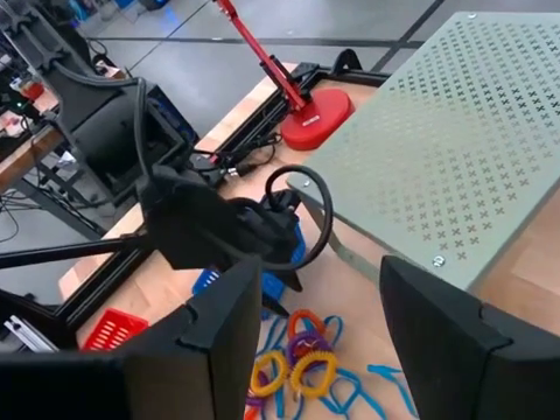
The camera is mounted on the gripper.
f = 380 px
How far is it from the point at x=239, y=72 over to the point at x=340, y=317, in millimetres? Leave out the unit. 3067
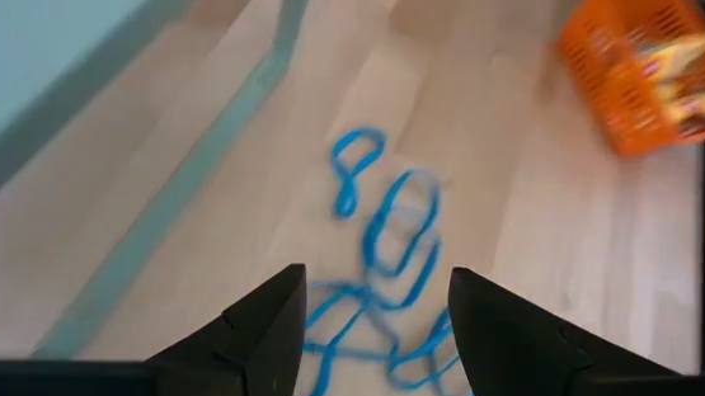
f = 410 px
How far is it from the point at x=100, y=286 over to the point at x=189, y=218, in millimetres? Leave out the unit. 58
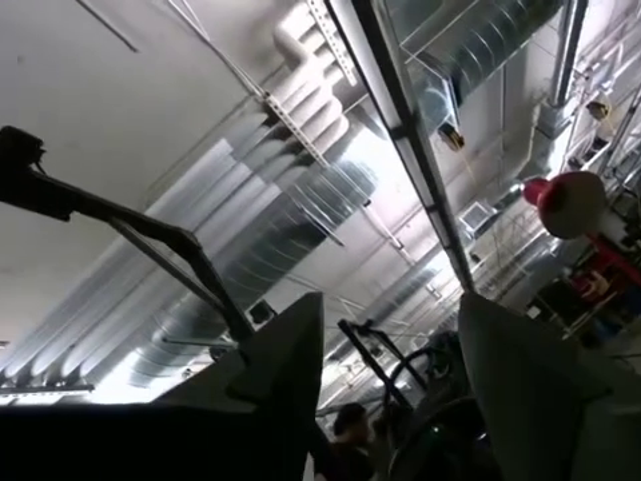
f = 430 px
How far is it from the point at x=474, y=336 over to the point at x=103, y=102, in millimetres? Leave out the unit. 2143
